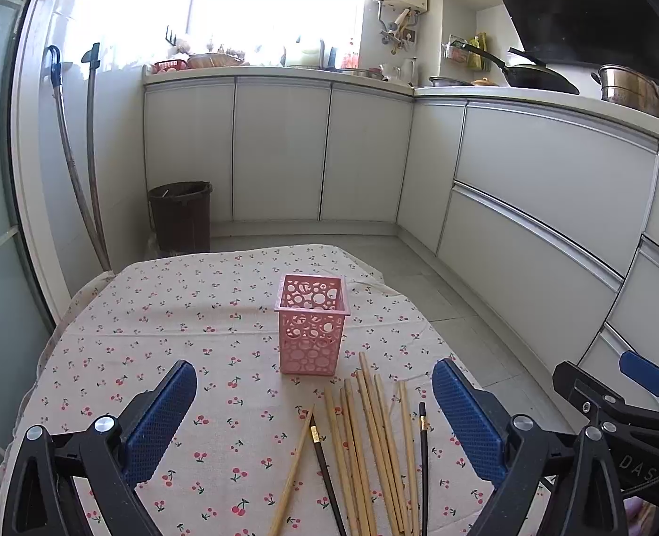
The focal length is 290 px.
Looking at point (299, 109) and point (361, 62), what sits nearer the lens is point (299, 109).
The cloth-covered table @ (137, 333) appears at a camera distance of fourteen inches.
The camera sees the pink perforated holder @ (312, 325) at a depth of twelve inches.
The depth of the brown bin @ (181, 214) is thirty-six inches.
From the brown bin @ (181, 214) to point (339, 331) it is thirty-three inches.
Out of point (284, 52) and point (132, 210), the one further from the camera is point (284, 52).
In the real scene, the cloth-covered table @ (137, 333) and the pink perforated holder @ (312, 325) are separated by eleven inches, point to point.
Point (339, 331) has a depth from the camera of twelve inches.
